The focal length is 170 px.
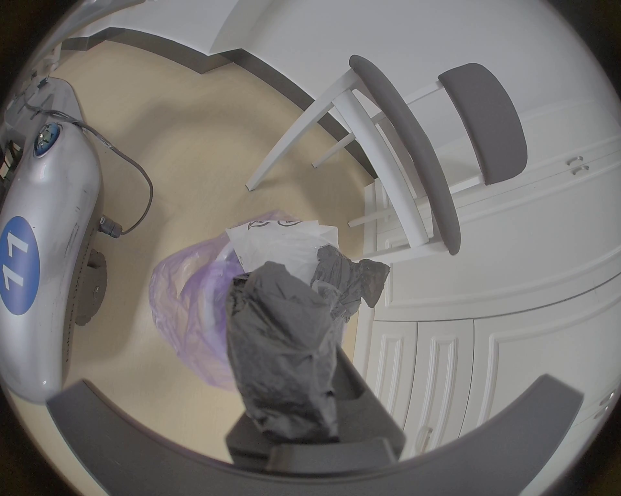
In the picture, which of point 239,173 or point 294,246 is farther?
point 239,173

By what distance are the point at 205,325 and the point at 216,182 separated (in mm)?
412

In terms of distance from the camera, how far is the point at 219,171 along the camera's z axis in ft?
1.412

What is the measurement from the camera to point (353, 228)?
80.4cm

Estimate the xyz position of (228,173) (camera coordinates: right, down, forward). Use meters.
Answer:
(-0.248, -0.226, 0.450)

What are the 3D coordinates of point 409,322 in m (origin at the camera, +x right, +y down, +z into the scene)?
(0.344, 0.258, 0.502)

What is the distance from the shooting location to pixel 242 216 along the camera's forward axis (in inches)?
17.86

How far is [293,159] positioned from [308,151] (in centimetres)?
13.5

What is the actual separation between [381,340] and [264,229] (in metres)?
0.630

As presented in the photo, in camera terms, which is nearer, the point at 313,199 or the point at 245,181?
the point at 245,181

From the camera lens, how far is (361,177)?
3.343ft

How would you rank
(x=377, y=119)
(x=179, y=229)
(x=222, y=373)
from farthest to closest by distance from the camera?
1. (x=377, y=119)
2. (x=179, y=229)
3. (x=222, y=373)

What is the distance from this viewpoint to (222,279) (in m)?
0.166

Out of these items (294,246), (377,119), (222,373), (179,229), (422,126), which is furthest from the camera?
(422,126)

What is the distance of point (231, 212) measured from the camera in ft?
1.423

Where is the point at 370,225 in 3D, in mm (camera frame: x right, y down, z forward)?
(308, -120, 838)

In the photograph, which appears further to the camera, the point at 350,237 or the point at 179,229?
the point at 350,237

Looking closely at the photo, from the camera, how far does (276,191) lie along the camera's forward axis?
1.811 feet

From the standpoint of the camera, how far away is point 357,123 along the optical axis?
0.767 feet

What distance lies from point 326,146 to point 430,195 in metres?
0.810

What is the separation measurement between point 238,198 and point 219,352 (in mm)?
418

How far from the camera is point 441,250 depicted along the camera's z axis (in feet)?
0.867

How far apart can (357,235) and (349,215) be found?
10.7 cm
